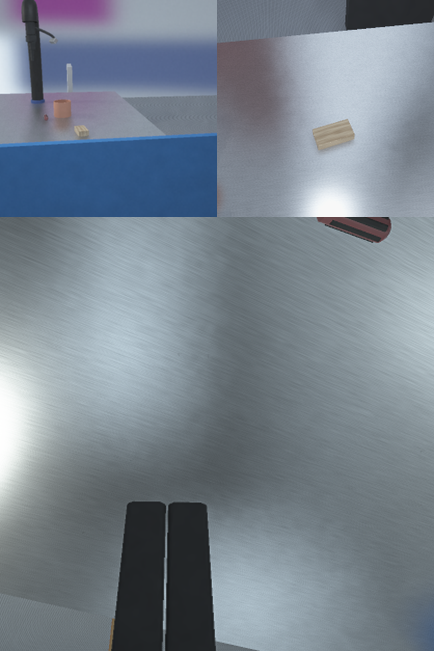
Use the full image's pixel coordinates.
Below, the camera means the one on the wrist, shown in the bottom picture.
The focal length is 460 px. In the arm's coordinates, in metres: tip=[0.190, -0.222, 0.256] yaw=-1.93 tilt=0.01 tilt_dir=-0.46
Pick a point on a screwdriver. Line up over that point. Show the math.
Screwdriver: pixel (348, 217)
Where the gripper would land: (173, 223)
Error right in the picture ≈ 0.130 m
Error up in the picture ≈ 0.015 m
Picture right, in the arm's axes = (cos(yaw), sin(yaw)) = (cos(-1.93), sin(-1.93)) = (-0.352, -0.936)
Picture up, in the arm's axes = (-sin(yaw), cos(yaw)) = (0.936, -0.352)
Move = error right × picture right + error up × picture up = 0.130 × (-0.352, -0.936) + 0.015 × (0.936, -0.352) = (-0.032, -0.127) m
Goal = tip + move = (0.190, -0.222) + (-0.032, -0.127) = (0.158, -0.349) m
Length of the move = √((-0.032)² + (-0.127)²) = 0.131 m
Already lined up (within 0.02 m)? 0.131 ≥ 0.02, so no
